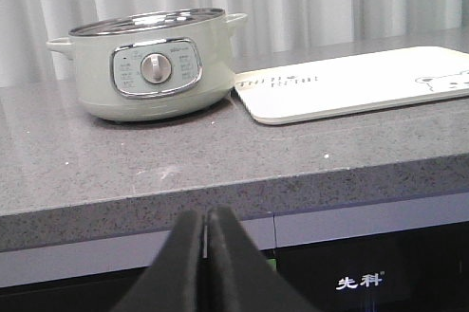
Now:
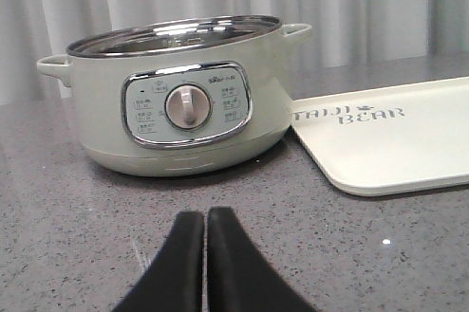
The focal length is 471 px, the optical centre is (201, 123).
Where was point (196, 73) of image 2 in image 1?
[162, 45]
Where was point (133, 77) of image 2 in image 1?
[118, 48]
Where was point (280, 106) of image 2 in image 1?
[223, 71]
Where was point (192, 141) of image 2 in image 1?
[159, 93]
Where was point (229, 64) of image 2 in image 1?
[184, 39]
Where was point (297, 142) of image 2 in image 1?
[237, 98]
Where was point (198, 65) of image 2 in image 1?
[163, 40]
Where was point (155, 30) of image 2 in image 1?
[133, 20]
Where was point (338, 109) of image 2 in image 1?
[273, 78]
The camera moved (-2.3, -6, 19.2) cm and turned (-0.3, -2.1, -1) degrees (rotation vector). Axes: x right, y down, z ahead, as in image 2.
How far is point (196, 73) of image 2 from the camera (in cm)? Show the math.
Match in image 1: (162, 45)
Lens distortion: small
Corrected for the turn = (162, 45) rotated by (0.3, 2.1, 1) degrees = (181, 42)
Disparity in y = 42 - 73 = -31 px
Pixels from centre = 42 - 123 = -81 px
Depth = (focal length × move down - pixels from centre × move ahead) / disparity = (471 × (-6) - (-81) × 19.2) / (-31) = (-2826 - (-1555.2)) / (-31) = -1270.8 / (-31) = 41.0 cm
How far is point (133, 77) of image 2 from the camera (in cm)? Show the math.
Match in image 1: (118, 48)
Lens distortion: small
Corrected for the turn = (118, 48) rotated by (0.3, 2.1, 1) degrees = (137, 45)
Disparity in y = 45 - 77 = -32 px
Pixels from centre = 45 - 123 = -78 px
Depth = (focal length × move down - pixels from centre × move ahead) / disparity = (471 × (-6) - (-78) × 19.2) / (-32) = (-2826 - (-1497.6)) / (-32) = -1328.4 / (-32) = 41.5 cm
